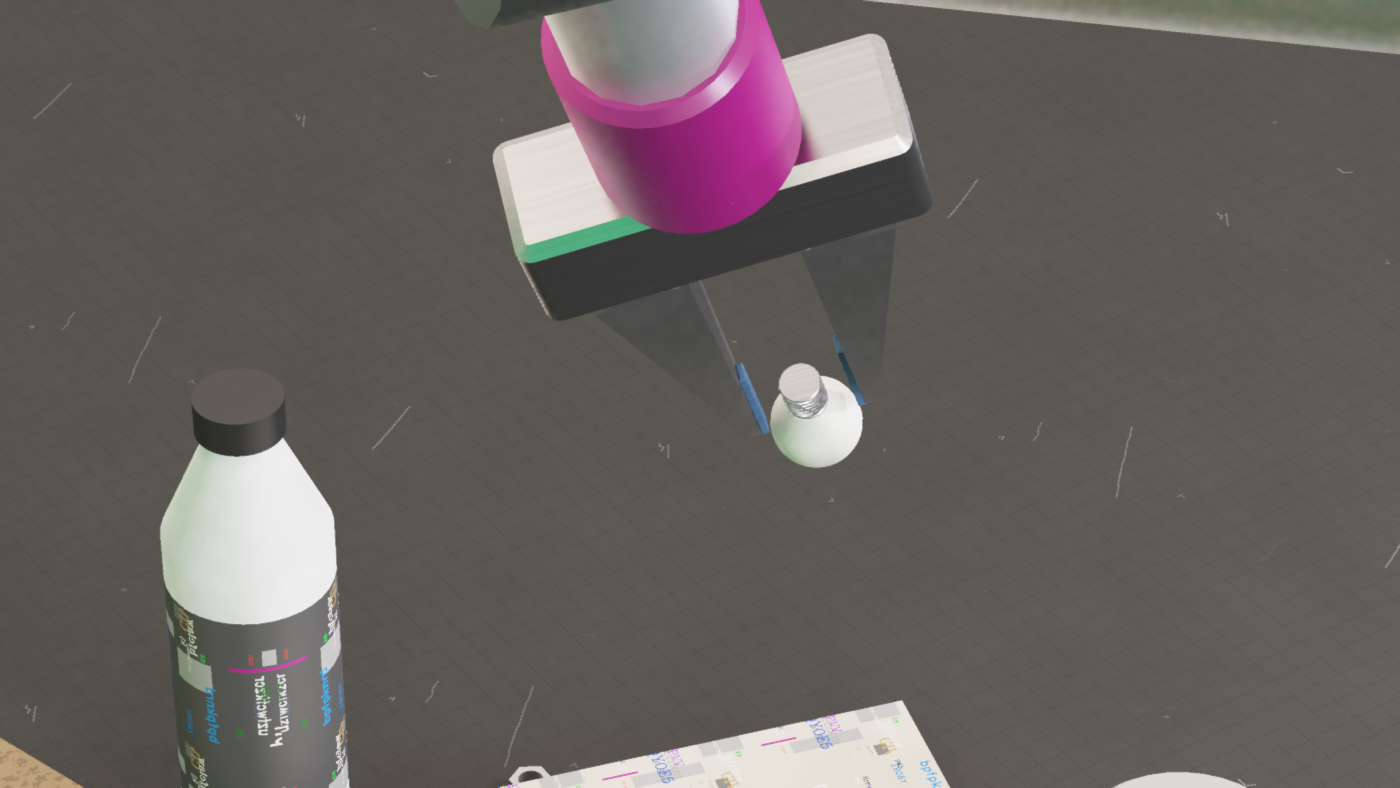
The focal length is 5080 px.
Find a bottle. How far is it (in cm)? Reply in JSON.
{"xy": [252, 601], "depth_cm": 164.7}
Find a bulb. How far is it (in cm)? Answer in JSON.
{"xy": [814, 418], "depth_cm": 137.8}
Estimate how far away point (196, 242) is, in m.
2.006
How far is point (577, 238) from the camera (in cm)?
123.4
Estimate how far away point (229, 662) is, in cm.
166.3
